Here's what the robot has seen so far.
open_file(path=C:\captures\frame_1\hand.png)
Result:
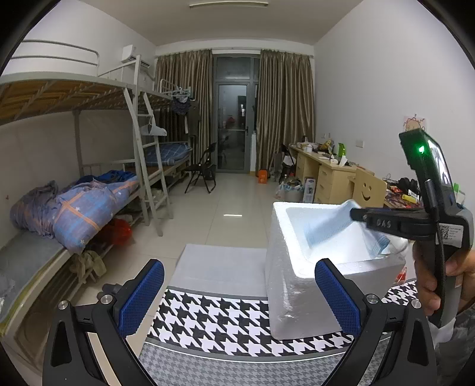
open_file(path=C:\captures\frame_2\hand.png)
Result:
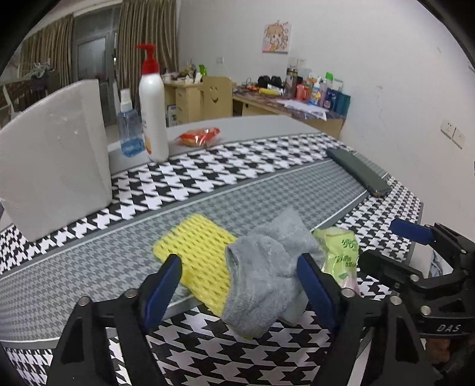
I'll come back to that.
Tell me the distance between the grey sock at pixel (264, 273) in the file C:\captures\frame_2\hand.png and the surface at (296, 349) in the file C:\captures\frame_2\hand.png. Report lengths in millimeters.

71 millimetres

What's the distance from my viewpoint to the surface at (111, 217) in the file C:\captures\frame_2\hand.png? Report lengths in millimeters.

185 millimetres

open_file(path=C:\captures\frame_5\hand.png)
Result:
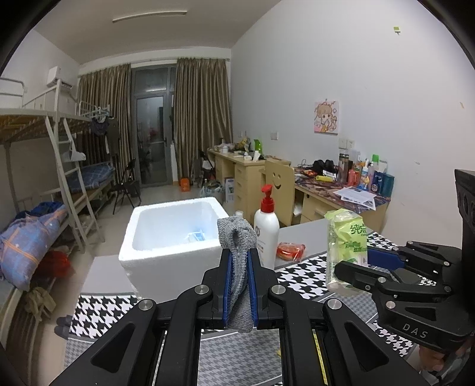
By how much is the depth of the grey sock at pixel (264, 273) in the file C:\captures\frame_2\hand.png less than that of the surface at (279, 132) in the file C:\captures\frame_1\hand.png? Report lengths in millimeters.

3274 millimetres

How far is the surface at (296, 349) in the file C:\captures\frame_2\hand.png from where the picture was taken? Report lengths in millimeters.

104 millimetres

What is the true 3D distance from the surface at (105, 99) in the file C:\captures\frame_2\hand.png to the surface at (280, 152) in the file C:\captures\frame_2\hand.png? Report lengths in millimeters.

3845 millimetres

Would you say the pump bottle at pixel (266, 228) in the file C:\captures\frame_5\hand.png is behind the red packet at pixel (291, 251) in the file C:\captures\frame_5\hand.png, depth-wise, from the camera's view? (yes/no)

No

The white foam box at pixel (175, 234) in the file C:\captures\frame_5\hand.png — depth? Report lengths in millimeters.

368 millimetres

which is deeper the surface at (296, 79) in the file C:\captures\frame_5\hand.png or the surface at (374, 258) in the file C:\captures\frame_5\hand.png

The surface at (296, 79) in the file C:\captures\frame_5\hand.png

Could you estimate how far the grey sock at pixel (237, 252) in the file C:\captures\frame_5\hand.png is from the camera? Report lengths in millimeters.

119 millimetres

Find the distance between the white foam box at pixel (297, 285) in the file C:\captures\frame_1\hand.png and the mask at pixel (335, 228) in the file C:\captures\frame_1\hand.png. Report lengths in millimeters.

144 millimetres

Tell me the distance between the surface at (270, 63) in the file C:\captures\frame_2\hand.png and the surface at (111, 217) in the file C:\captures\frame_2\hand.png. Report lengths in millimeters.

1650 millimetres

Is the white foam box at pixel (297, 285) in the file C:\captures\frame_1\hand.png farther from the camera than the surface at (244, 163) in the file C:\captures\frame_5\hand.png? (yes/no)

No

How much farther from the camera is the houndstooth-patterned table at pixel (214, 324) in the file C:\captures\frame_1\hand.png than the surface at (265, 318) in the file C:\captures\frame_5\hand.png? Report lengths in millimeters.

195 millimetres

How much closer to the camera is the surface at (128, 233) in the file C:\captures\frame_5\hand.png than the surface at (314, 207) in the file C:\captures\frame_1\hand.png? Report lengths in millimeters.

61 millimetres

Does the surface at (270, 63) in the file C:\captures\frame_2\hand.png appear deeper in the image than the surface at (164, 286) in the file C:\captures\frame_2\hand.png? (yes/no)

Yes

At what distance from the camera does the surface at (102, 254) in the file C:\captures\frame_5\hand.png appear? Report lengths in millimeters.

1482 millimetres

